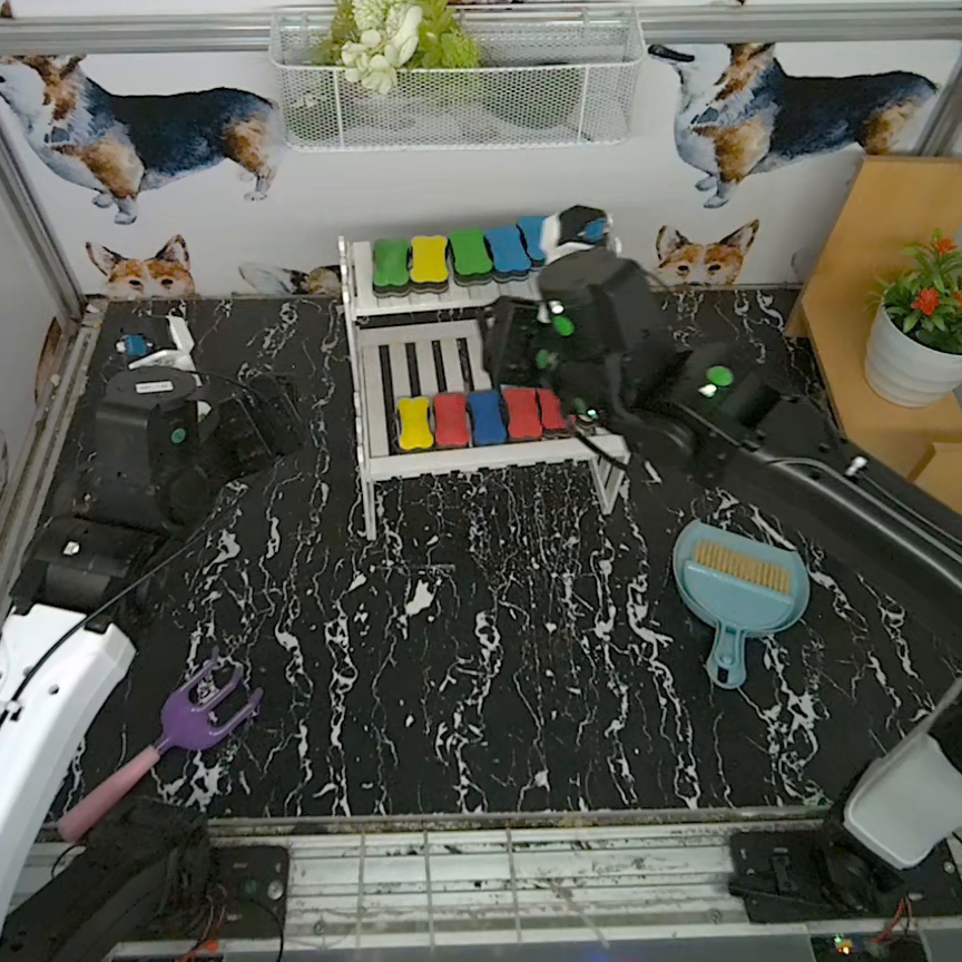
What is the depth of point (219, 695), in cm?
87.0
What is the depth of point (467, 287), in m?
0.86
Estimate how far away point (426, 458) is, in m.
0.90
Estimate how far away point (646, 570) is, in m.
0.96
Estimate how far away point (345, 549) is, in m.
0.98
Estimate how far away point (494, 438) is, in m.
0.90
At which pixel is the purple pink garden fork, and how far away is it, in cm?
(189, 722), 85.2 cm
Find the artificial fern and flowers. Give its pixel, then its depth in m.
(390, 27), 0.805 m
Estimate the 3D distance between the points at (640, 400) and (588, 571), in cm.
46.6
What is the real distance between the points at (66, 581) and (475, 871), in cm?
50.7
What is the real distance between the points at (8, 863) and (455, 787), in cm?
48.3
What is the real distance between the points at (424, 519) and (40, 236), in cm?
65.8
